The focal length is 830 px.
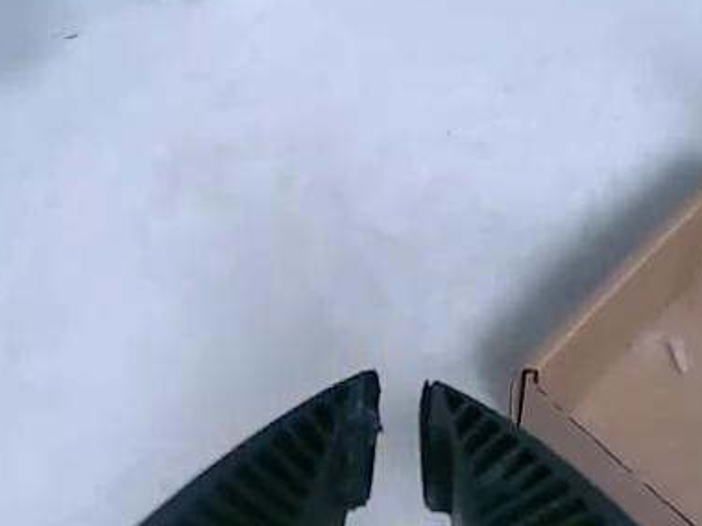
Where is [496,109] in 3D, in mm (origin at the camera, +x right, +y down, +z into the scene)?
(57, -60, 325)

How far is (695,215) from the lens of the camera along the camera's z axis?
0.775 feet

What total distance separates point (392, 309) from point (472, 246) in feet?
0.122

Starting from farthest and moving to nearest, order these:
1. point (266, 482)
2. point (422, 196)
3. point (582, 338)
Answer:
point (422, 196), point (582, 338), point (266, 482)

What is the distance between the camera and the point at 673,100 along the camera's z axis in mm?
318

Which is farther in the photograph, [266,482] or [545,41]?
[545,41]

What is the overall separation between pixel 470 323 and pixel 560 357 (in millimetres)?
58

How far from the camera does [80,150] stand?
0.334 meters

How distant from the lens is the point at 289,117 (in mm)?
333

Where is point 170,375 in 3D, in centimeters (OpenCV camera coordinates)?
(-5.7, 3.6, 27.4)

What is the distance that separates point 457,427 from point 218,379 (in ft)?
0.522

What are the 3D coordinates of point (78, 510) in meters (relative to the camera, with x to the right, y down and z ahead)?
(-0.079, 0.072, 0.252)

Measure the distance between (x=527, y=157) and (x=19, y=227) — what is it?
0.613 feet

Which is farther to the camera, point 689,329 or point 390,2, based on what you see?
point 390,2

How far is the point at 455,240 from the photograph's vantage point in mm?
292

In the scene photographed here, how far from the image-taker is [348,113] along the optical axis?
0.331 m

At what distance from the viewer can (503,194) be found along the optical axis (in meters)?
0.301

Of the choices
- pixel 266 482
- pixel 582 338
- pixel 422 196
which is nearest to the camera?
pixel 266 482

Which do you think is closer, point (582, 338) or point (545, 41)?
point (582, 338)

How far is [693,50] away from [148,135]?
222 millimetres

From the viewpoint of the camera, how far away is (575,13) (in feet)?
1.152

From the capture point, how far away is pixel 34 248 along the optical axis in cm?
30.9
